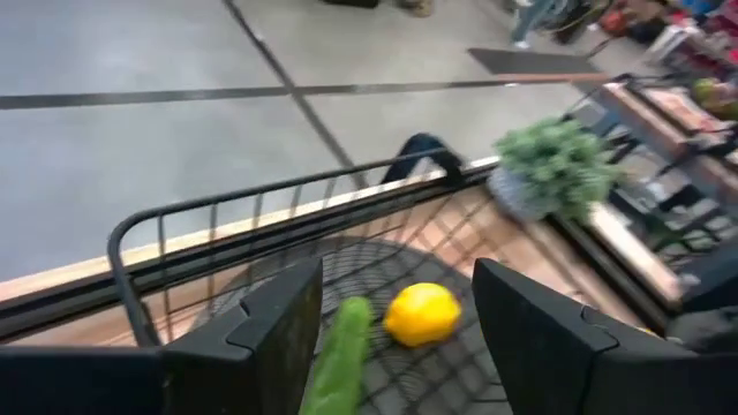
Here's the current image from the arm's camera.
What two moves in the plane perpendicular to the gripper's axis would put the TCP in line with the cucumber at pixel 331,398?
Left by 0.037 metres and down by 0.148 metres.

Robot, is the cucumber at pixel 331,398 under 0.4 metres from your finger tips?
Yes.

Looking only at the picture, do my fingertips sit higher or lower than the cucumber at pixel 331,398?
Higher.

